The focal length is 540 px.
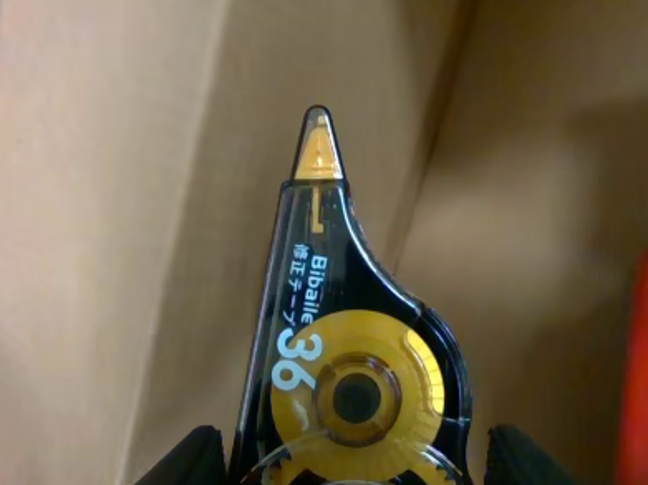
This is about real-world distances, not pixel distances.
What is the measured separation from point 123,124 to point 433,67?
3.57 inches

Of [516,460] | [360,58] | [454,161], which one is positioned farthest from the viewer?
[454,161]

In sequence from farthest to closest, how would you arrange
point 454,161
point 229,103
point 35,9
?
point 454,161 > point 35,9 > point 229,103

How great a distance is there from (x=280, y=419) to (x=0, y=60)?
141mm

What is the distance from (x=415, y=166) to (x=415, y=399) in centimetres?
9.8

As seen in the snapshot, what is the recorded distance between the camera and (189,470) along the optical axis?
0.08 meters

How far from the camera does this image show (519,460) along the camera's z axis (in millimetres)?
75

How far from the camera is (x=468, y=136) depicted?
0.17 metres

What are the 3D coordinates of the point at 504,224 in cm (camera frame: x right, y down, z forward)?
(5.5, -0.6, 16.1)

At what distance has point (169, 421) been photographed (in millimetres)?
109

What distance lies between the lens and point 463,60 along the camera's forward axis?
0.17 meters

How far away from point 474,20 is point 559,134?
0.05 metres

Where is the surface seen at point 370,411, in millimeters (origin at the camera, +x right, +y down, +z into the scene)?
(7, 27, 83)

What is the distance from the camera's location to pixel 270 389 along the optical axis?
86 mm

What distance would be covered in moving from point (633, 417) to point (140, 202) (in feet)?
0.36

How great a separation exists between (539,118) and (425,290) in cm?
6.4

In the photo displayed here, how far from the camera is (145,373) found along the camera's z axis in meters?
0.10

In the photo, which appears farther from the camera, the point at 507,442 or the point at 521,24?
the point at 521,24

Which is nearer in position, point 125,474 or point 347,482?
point 347,482

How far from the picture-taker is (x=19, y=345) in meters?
0.14

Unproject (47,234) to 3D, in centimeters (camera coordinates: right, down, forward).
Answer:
(-6.6, -0.2, 13.4)

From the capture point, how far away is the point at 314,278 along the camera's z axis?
0.09 m

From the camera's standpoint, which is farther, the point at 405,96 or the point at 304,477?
the point at 405,96
